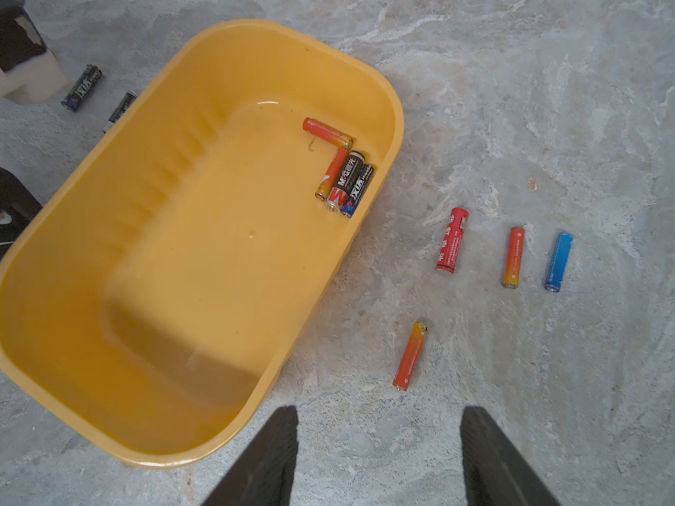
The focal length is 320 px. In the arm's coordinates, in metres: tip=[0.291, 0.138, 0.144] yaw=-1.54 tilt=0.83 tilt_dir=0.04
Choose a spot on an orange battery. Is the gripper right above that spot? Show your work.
Orange battery: at (410, 355)
Spot straight below the gripper: (380, 391)
Error right in the picture ≈ 0.020 m
Error up in the picture ≈ 0.021 m
Picture right, in the arm's axes = (cos(yaw), sin(yaw)) = (cos(-1.54), sin(-1.54)) = (0.031, -1.000)
Picture up, in the arm's axes = (-sin(yaw), cos(yaw)) = (1.000, 0.031)
Move = error right * picture right + error up * picture up = 0.020 * (0.031, -1.000) + 0.021 * (1.000, 0.031) = (0.022, -0.019) m
Target = tip + move = (0.291, 0.138) + (0.022, -0.019) = (0.313, 0.119) m
Length of the move = sqrt(0.022^2 + (-0.019)^2) = 0.029 m
Lined up (within 0.02 m)? 0.029 >= 0.02, so no
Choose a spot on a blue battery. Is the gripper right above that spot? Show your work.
Blue battery: at (557, 261)
Spot straight below the gripper: (380, 391)
Error right in the picture ≈ 0.132 m
Error up in the picture ≈ 0.084 m
Picture right, in the arm's axes = (cos(yaw), sin(yaw)) = (cos(-1.54), sin(-1.54)) = (0.031, -1.000)
Picture up, in the arm's axes = (-sin(yaw), cos(yaw)) = (1.000, 0.031)
Move = error right * picture right + error up * picture up = 0.132 * (0.031, -1.000) + 0.084 * (1.000, 0.031) = (0.088, -0.129) m
Target = tip + move = (0.291, 0.138) + (0.088, -0.129) = (0.379, 0.009) m
Length of the move = sqrt(0.088^2 + (-0.129)^2) = 0.156 m
Lined up (within 0.02 m)? 0.156 >= 0.02, so no
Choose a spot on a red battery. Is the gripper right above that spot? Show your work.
Red battery: at (451, 239)
Spot straight below the gripper: (380, 391)
Error right in the picture ≈ 0.052 m
Error up in the picture ≈ 0.098 m
Picture right, in the arm's axes = (cos(yaw), sin(yaw)) = (cos(-1.54), sin(-1.54)) = (0.031, -1.000)
Picture up, in the arm's axes = (-sin(yaw), cos(yaw)) = (1.000, 0.031)
Move = error right * picture right + error up * picture up = 0.052 * (0.031, -1.000) + 0.098 * (1.000, 0.031) = (0.100, -0.049) m
Target = tip + move = (0.291, 0.138) + (0.100, -0.049) = (0.391, 0.089) m
Length of the move = sqrt(0.100^2 + (-0.049)^2) = 0.111 m
Lined up (within 0.02 m)? 0.111 >= 0.02, so no
